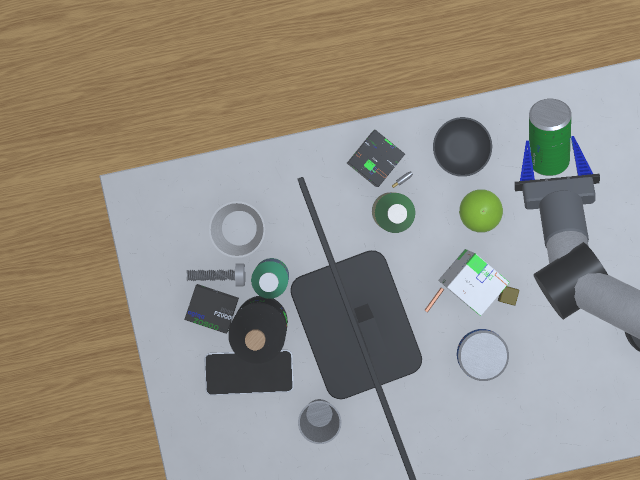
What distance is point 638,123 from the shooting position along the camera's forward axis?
2.623m

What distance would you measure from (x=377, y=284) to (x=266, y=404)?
27.6cm

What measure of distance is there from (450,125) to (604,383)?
0.507 m

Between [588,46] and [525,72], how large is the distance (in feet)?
0.479

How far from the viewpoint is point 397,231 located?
8.134 feet

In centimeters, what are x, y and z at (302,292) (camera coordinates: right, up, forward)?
(-2.9, -8.8, 262.0)

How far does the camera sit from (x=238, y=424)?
263.8 cm

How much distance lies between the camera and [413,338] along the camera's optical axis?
2.624 meters

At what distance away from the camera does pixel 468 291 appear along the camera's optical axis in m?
2.456

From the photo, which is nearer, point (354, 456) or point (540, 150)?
point (540, 150)

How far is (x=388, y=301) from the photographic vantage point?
8.601 feet

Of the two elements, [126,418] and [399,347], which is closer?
[399,347]

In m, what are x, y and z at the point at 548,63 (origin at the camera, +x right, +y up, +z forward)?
(0.490, 0.379, 3.353)

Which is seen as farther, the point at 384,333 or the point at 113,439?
the point at 113,439

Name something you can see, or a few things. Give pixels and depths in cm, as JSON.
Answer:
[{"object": "bottle", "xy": [258, 330], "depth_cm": 232.6}, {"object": "box", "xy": [375, 158], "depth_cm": 249.8}]

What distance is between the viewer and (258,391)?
262.8cm

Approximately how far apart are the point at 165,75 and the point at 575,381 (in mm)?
1198

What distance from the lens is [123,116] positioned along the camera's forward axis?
131.98 inches
